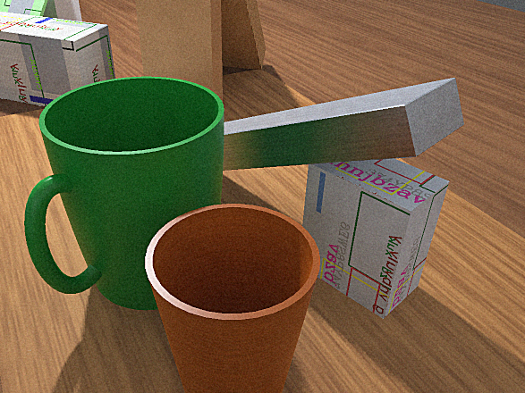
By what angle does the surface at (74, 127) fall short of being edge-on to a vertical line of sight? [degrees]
2°

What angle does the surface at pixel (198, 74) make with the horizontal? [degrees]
90°

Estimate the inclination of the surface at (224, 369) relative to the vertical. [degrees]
7°

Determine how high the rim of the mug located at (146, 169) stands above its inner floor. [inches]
4.3 inches

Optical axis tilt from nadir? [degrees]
56°

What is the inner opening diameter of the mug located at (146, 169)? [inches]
3.7 inches

